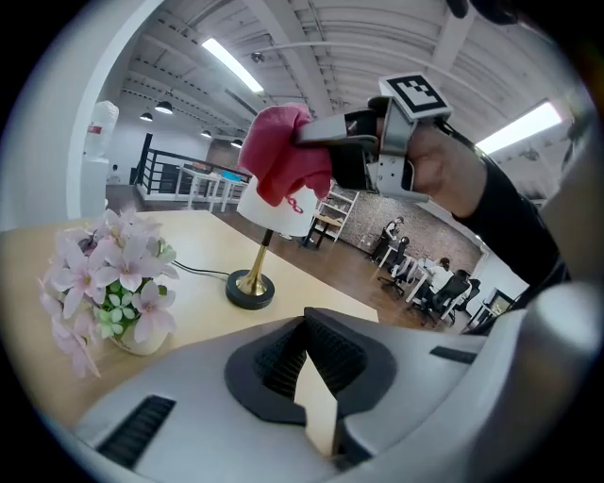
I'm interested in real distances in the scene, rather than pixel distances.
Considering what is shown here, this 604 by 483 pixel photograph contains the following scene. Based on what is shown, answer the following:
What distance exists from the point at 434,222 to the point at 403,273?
3009 millimetres

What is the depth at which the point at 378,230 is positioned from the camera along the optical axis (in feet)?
14.008

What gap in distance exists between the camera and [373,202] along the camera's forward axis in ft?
13.837

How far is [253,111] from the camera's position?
302.7cm

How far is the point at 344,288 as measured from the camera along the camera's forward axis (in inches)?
86.31

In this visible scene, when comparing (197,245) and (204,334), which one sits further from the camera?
(197,245)

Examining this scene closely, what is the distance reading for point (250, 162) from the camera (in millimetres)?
146

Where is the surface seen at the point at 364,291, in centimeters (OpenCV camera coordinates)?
(109.6, 94.4, 231.8)

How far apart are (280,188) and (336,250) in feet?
12.632

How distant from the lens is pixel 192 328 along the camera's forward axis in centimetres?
20.0

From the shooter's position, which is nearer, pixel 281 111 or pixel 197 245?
pixel 281 111

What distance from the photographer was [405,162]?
12.7cm

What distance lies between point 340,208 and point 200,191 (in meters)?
4.025

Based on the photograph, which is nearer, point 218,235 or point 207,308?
point 207,308

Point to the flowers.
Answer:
[109,284]

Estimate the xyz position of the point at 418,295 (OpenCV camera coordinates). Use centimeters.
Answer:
(240.7, 118.8, 236.0)

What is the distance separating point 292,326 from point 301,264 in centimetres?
230.7

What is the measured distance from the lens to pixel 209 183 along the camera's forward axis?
115.84 inches
